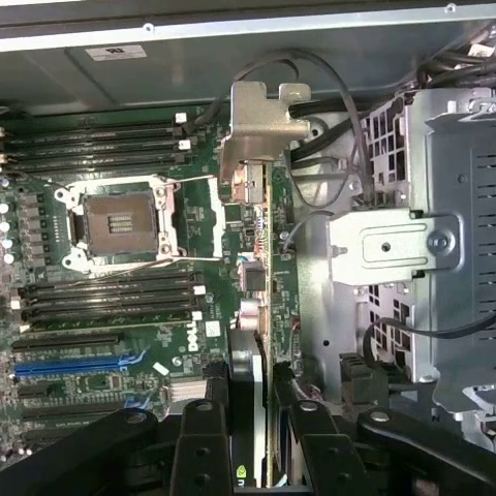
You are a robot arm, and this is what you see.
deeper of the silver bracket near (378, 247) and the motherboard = motherboard
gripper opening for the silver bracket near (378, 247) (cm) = 4.8
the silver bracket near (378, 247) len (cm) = 8.6
